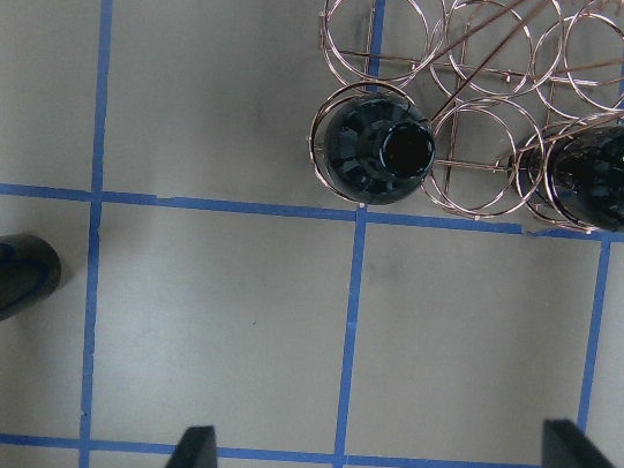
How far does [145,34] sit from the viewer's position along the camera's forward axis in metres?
0.485

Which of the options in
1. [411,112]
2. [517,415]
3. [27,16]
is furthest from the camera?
[517,415]

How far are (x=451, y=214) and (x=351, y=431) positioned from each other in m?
0.232

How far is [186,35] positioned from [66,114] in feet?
0.427

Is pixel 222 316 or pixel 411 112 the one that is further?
pixel 222 316

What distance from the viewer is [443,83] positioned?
0.488 metres

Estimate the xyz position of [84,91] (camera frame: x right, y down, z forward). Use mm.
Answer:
(-204, -128, 490)

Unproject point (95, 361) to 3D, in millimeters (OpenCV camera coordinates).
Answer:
(-204, 120, 514)

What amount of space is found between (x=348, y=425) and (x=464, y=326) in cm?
14.8

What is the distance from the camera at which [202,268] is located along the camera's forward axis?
1.657 feet

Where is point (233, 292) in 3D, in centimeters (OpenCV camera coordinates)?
(-7.4, 5.5, 50.7)

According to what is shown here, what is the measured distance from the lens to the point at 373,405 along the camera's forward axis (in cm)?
51.6

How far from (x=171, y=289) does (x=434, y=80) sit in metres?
0.312

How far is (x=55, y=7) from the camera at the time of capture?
48.4cm

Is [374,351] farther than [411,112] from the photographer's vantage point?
Yes

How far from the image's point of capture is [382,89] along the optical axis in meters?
0.486

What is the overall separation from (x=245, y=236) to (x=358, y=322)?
0.441 ft

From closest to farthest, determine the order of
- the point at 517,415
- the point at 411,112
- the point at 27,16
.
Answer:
the point at 411,112 → the point at 27,16 → the point at 517,415

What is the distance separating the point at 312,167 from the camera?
0.495 meters

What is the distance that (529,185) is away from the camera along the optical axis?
16.71 inches

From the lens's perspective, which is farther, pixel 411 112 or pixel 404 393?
pixel 404 393

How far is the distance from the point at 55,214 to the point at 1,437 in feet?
0.727

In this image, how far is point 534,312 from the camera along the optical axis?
1.661 feet
